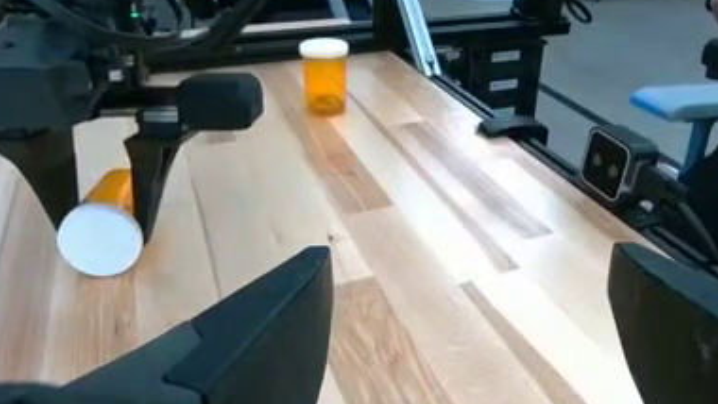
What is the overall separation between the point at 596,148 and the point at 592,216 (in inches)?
2.09

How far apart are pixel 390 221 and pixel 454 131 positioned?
0.573ft

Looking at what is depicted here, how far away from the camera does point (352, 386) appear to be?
306 millimetres

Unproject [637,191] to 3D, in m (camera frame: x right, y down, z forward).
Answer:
(0.200, -0.007, 0.422)

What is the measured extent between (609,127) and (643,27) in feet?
13.908

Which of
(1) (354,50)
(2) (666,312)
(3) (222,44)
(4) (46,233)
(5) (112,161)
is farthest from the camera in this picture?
(1) (354,50)

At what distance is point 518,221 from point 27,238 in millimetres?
331

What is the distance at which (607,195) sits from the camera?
1.436 feet

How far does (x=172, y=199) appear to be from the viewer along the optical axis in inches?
18.56

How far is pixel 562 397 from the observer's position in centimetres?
29.3

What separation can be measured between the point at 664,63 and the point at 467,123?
3.400 metres

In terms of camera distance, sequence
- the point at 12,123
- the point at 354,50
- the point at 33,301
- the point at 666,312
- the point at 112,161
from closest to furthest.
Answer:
the point at 666,312 → the point at 12,123 → the point at 33,301 → the point at 112,161 → the point at 354,50

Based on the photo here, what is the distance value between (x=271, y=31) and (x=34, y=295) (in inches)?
20.27

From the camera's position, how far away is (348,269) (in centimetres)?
38.9

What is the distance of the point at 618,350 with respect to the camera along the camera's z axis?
0.318 m

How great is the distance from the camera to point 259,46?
2.467 ft

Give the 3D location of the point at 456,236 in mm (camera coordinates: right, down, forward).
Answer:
(68, 24, 418)

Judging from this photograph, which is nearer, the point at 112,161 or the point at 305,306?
the point at 305,306

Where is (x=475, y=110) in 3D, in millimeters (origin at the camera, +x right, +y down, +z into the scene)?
(120, -94, 615)

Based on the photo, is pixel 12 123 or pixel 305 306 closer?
pixel 305 306

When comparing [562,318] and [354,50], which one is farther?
[354,50]

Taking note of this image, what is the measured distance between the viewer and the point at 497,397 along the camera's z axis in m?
0.295

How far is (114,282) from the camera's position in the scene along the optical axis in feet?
1.265
